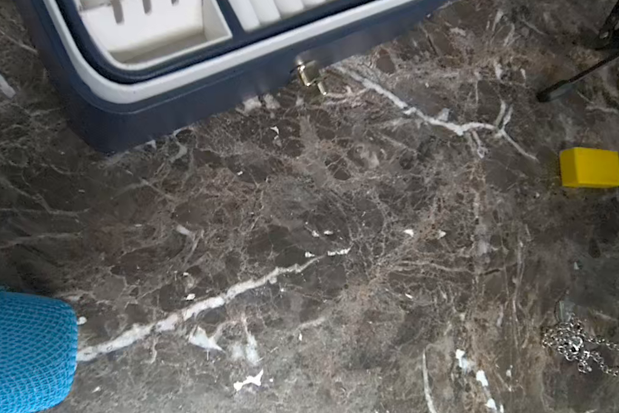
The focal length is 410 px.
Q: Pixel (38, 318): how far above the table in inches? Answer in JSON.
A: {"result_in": 1.6}
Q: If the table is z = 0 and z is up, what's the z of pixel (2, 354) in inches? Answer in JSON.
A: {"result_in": 1.8}
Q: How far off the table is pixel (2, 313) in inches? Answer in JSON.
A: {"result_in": 1.6}
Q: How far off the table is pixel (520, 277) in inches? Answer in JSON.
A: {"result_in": 0.0}
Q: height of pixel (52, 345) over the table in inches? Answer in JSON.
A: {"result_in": 1.6}
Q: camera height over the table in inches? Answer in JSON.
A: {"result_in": 8.7}
